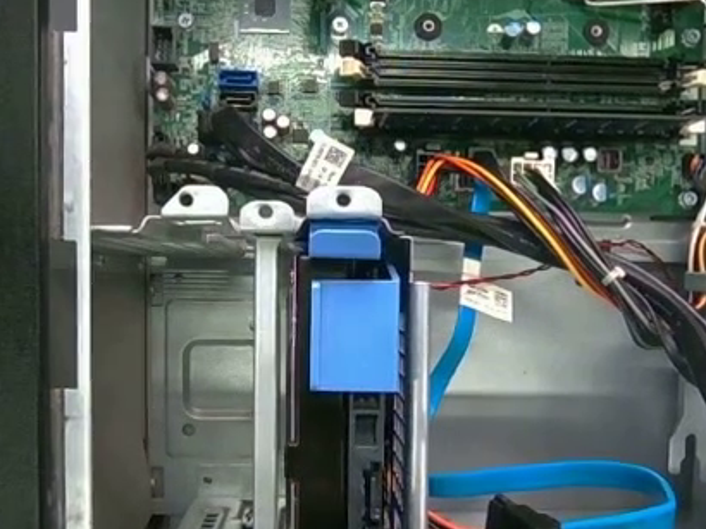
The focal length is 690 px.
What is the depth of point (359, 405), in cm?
16.6
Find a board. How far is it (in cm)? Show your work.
Location: (209, 26)
Opposite edges: (154, 27), (701, 55)
Size in pixels = sqrt((701 - 154)^2 + (55 - 27)^2) = 548 px
Physical size ≈ 24.2 cm
Distance = focal length * physical size / size in pixels = 690 * 24.2 / 548 = 30.5 cm
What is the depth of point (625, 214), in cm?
31.1
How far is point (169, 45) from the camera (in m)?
0.289
